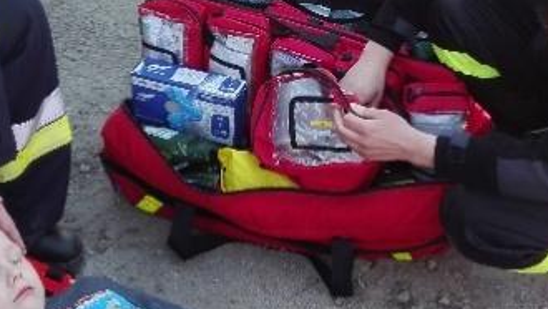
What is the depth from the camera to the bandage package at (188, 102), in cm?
335.7
